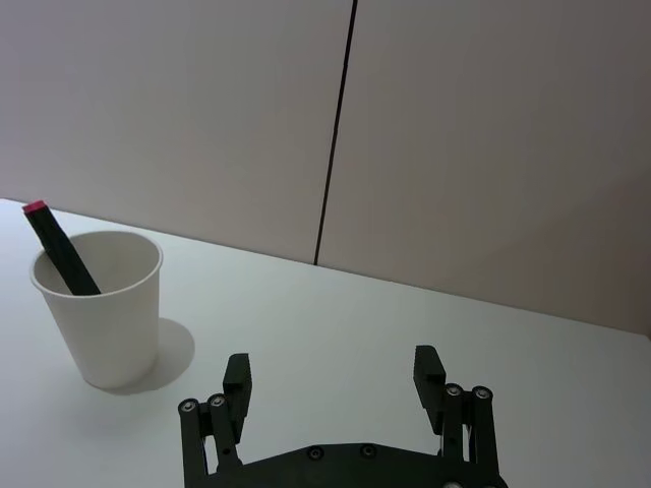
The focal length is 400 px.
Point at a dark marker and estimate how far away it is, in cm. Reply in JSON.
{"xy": [60, 252], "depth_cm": 30.1}
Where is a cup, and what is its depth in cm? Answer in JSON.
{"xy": [102, 316], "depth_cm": 28.3}
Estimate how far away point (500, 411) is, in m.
0.383
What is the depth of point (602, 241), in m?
0.446
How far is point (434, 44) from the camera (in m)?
0.375
